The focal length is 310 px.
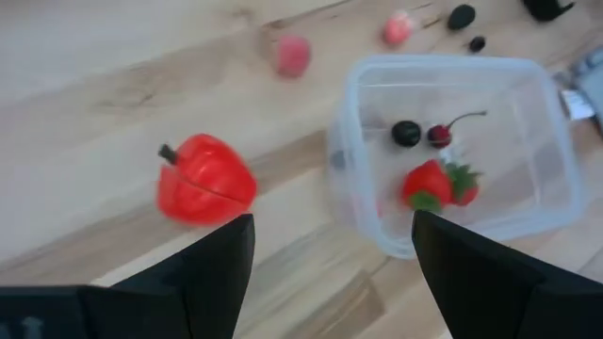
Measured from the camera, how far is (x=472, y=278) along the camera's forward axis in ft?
0.241

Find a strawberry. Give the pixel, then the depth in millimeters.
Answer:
(435, 184), 236 millimeters

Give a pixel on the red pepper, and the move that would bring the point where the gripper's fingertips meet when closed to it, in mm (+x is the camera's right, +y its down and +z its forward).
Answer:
(204, 180), offset (-68, -14, 67)

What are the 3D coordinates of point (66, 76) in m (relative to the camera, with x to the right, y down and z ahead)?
(-0.165, -0.066, 0.209)

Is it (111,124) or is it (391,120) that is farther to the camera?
(391,120)

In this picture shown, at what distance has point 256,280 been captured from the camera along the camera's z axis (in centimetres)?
22.1

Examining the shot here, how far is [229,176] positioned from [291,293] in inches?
4.05

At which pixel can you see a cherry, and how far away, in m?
(441, 135), 0.274 m

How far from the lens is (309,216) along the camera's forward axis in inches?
9.49

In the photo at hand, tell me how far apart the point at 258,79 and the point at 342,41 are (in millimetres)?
90

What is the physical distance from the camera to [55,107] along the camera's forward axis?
204 millimetres

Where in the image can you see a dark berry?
[406,133]

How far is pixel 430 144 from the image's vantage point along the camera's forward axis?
0.931 feet

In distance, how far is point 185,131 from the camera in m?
0.226

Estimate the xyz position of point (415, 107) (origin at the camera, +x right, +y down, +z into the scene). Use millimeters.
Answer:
(104, -61, 288)

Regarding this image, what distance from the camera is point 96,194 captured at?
7.94 inches

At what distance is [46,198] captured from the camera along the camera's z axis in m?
0.193

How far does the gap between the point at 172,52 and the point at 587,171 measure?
44.6cm

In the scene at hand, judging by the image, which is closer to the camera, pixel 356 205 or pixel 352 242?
pixel 356 205

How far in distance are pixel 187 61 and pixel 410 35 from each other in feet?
0.707

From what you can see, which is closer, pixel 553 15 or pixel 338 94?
pixel 338 94
